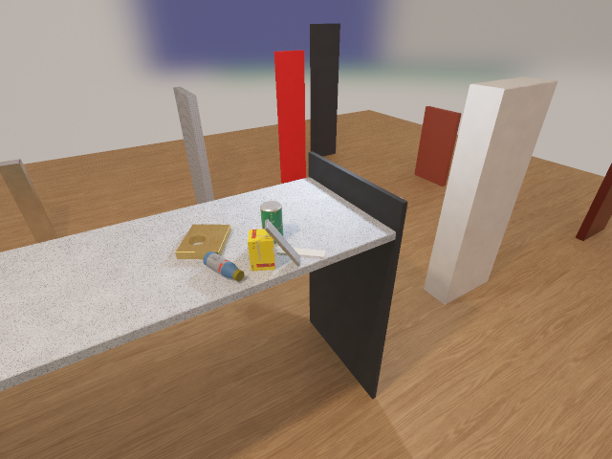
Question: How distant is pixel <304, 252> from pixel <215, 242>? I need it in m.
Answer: 0.27 m.

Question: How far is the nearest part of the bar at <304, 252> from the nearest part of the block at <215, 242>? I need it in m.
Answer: 0.17 m.

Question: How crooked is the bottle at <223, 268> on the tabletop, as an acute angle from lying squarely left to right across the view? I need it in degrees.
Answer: 38 deg.

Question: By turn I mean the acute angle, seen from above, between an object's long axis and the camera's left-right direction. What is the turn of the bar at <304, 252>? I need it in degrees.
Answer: 10 deg.

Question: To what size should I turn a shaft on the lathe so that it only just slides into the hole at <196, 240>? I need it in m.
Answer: 0.05 m.

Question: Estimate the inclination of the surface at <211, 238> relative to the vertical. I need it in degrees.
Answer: 89 deg.

